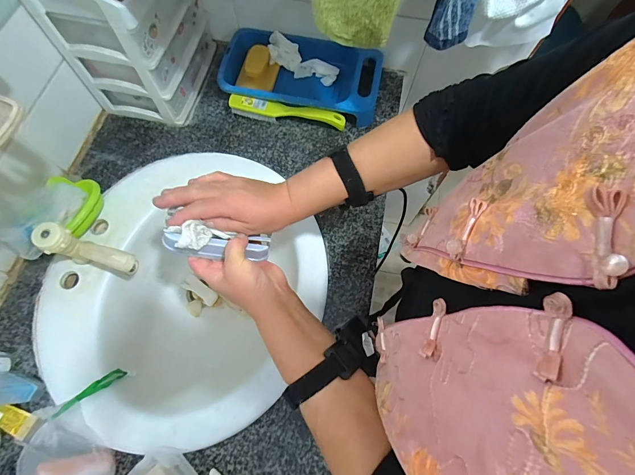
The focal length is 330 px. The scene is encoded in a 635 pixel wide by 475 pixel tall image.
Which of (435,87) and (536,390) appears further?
(435,87)

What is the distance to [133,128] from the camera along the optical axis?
66.6 cm

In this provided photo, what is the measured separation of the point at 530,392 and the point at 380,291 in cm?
120.1

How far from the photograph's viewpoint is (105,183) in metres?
0.618

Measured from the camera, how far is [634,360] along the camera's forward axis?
0.131m

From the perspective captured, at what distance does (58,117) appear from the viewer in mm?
636

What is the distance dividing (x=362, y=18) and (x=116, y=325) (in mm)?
581

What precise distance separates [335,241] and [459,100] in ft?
1.054

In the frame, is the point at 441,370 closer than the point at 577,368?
No

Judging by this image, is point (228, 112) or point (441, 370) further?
point (228, 112)

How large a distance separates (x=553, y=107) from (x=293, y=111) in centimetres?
51.1

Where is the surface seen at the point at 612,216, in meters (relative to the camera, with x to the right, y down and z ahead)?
(0.136, -0.010, 0.151)

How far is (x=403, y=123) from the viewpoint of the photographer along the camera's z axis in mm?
351

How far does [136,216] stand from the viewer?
1.902ft

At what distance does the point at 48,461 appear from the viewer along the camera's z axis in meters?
0.409

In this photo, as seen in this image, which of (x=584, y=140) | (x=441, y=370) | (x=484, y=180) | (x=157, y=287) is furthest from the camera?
(x=157, y=287)

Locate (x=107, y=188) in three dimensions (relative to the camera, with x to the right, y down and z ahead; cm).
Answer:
(-39.4, -9.1, 61.7)

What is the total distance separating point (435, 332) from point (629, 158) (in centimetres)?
14.8

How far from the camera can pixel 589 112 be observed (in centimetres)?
18.0

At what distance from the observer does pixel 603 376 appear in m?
0.134

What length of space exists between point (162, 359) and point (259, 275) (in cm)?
31.9

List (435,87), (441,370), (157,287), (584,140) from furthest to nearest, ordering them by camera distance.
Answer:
(435,87) > (157,287) > (441,370) > (584,140)

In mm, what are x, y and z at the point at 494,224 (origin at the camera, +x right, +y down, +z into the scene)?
(114, -8, 213)
